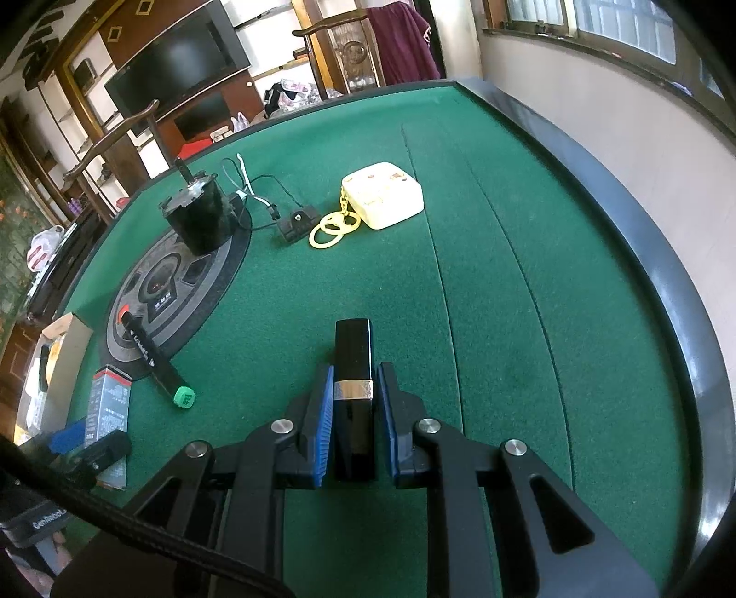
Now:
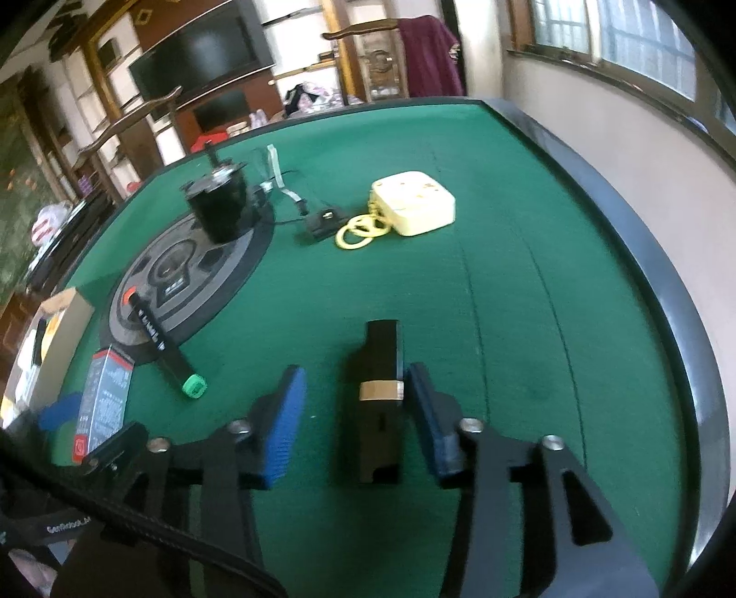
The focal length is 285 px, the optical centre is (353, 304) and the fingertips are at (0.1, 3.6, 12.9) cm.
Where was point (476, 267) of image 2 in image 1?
[449, 255]
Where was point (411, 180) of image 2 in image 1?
[380, 171]
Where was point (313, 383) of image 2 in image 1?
[293, 385]
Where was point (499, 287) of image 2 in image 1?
[473, 273]
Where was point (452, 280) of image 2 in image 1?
[424, 270]
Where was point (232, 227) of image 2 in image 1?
[212, 237]
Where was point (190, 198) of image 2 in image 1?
[167, 215]
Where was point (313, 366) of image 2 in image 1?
[294, 367]
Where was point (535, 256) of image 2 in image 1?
[510, 238]
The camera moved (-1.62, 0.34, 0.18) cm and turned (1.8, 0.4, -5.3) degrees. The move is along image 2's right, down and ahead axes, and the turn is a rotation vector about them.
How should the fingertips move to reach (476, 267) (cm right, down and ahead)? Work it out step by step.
In image 1: (449, 255)
Lens distortion: too large to triangulate
Depth ≈ 15.7 cm
Right of the camera ≈ 7.3 cm
Down from the camera ≈ -2.2 cm
Offset = (right, down, depth) - fingertips = (7.3, -2.2, 15.7) - (0.1, 3.6, 12.9) = (7.2, -5.8, 2.8) cm
Would closing now pinch that exact spot? no
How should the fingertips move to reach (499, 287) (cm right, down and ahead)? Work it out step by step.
In image 1: (473, 273)
Lens distortion: too large to triangulate
Depth ≈ 14.5 cm
Right of the camera ≈ 8.2 cm
Down from the camera ≈ -1.0 cm
Offset = (right, down, depth) - fingertips = (8.2, -1.0, 14.5) - (0.1, 3.6, 12.9) = (8.1, -4.6, 1.6) cm
Would closing now pinch that exact spot? no
